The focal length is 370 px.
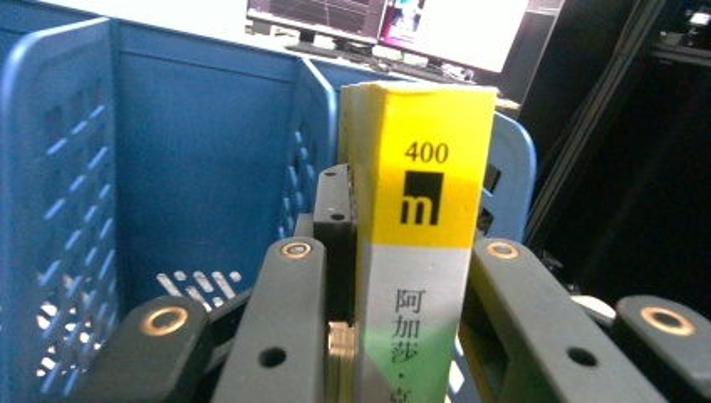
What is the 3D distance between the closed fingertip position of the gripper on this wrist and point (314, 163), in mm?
29

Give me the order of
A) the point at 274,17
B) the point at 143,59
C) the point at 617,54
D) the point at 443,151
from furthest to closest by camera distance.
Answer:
the point at 274,17
the point at 617,54
the point at 143,59
the point at 443,151

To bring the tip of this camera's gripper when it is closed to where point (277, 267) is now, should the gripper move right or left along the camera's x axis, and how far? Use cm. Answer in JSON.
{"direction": "left", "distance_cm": 2.0}

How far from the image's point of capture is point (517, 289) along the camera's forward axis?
0.213ft

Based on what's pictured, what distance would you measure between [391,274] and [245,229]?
0.542 ft

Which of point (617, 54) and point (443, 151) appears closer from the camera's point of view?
point (443, 151)

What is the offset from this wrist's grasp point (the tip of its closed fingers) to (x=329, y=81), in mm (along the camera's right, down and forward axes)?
(-18, -57, 79)

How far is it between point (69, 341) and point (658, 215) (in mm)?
1507

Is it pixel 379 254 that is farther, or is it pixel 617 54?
pixel 617 54

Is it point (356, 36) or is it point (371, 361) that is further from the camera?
point (356, 36)

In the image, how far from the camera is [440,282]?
0.068m

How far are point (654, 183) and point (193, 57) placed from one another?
4.796 ft

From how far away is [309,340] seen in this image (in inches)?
2.12

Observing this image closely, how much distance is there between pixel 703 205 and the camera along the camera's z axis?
1.071 m

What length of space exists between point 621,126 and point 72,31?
1.541 metres

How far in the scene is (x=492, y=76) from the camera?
66.92 inches

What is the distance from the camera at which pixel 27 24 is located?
14.6cm

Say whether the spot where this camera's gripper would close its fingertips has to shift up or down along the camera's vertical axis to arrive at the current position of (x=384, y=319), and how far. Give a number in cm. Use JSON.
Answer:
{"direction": "down", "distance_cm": 2.7}

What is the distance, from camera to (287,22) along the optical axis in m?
1.507

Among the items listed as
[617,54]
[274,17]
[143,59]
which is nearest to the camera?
[143,59]

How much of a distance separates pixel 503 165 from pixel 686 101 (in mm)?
1357

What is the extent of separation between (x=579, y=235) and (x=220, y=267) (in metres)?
1.528

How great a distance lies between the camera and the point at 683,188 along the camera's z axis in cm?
111.0

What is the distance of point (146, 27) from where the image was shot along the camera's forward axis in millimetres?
155

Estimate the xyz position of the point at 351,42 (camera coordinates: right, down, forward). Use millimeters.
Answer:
(-19, -707, 1618)

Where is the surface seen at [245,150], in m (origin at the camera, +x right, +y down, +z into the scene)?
(-0.058, -0.027, 0.192)

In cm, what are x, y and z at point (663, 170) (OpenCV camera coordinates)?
(98.6, -10.0, 115.6)
